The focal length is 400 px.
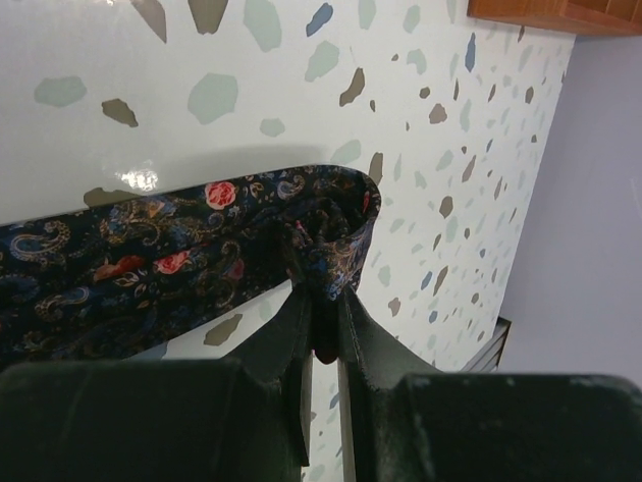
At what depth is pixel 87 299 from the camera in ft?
0.36

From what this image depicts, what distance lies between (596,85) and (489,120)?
0.20 metres

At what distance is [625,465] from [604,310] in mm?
523

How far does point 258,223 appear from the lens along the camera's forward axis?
0.15 m

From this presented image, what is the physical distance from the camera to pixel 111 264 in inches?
4.56

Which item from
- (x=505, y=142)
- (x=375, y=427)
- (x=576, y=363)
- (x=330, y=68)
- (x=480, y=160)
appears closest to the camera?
(x=375, y=427)

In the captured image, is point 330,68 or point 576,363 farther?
point 576,363

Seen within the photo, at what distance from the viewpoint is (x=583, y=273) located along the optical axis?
1.485ft

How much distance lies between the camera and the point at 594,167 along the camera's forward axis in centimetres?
41.4

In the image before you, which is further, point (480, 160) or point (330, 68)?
point (480, 160)

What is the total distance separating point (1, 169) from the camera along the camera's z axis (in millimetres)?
98

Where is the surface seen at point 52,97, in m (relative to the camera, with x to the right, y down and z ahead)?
(-0.067, -0.036, 0.101)

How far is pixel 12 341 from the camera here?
99 millimetres

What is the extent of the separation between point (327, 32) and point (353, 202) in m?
0.07

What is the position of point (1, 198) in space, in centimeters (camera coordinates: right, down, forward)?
(-7.9, -1.1, 10.0)

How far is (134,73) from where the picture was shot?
112 mm

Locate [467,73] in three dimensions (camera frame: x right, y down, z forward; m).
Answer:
(0.090, -0.103, 0.245)

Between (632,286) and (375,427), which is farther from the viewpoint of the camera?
(632,286)

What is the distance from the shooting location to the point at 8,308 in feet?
0.32

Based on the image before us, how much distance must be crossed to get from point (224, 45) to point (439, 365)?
359 millimetres

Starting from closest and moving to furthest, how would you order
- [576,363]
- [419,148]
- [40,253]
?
1. [40,253]
2. [419,148]
3. [576,363]

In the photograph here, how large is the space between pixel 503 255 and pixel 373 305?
246 millimetres

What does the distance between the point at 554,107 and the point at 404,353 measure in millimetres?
407
